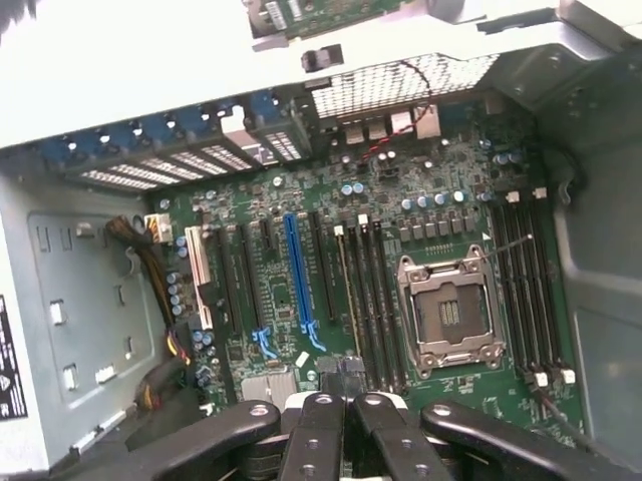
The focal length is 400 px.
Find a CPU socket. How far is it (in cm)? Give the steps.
Location: (451, 323)
Opposite edges: (442, 263), (458, 364)
Span in pixels = √((458 − 442)² + (364 − 263)²) = 102 px
Physical span ≈ 8.3 cm
Distance from the camera = focal length × physical span ÷ span in pixels = 400 × 8.3 ÷ 102 = 32.5 cm
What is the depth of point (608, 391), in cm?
28.2
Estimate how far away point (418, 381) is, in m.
0.327
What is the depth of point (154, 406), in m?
0.276
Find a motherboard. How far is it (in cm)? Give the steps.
Location: (397, 260)
Opposite edges: (184, 320), (558, 267)
Span in pixels = √((558 − 184)² + (320 − 267)²) = 378 px
Physical span ≈ 31.4 cm
Distance from the camera = focal length × physical span ÷ span in pixels = 400 × 31.4 ÷ 378 = 33.2 cm
